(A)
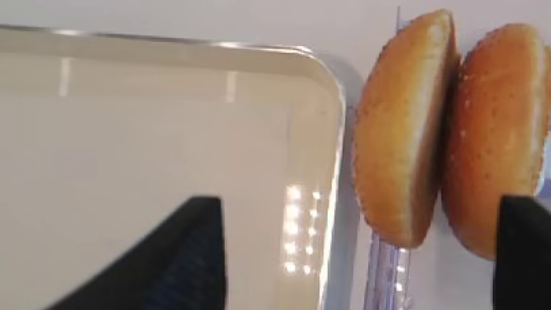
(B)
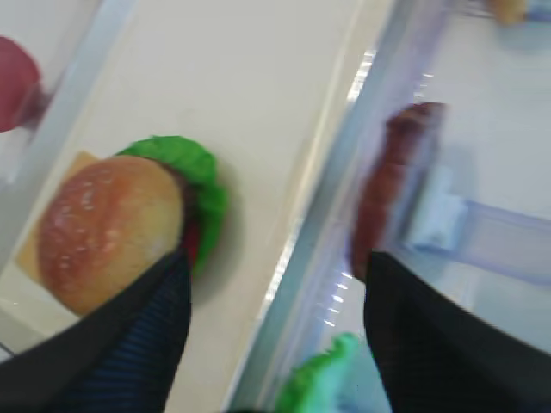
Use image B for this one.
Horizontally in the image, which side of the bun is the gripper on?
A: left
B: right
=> B
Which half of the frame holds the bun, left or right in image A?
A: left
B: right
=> B
